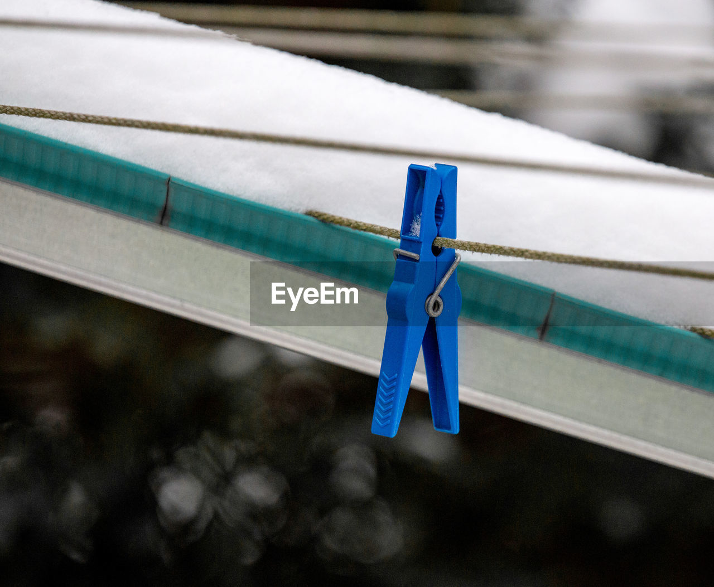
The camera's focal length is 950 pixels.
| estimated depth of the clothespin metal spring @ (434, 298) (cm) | 25.9 |
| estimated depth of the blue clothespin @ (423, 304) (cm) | 25.9 |
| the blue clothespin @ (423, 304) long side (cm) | 7.4 |
